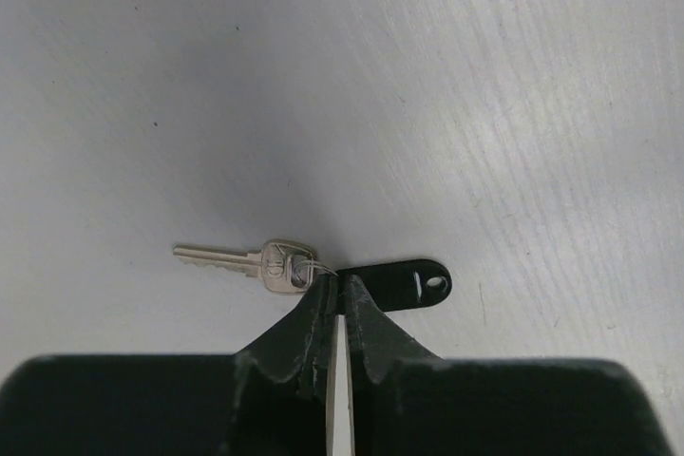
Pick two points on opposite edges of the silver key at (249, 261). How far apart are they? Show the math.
Actual span ≈ 5.3 cm
Edges: (173, 251), (313, 271)
Apparent span = √((313 − 173)² + (271 − 251)²) = 141 px
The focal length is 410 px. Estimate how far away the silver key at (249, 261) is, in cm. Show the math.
Depth = focal length × actual span ÷ apparent span = 410 × 5.3 ÷ 141 = 15.4 cm
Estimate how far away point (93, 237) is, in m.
0.154
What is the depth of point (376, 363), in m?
0.070
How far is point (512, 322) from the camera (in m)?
0.162
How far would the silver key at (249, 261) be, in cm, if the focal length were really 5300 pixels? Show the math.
Depth = focal length × actual span ÷ apparent span = 5300 × 5.3 ÷ 141 = 199.2 cm
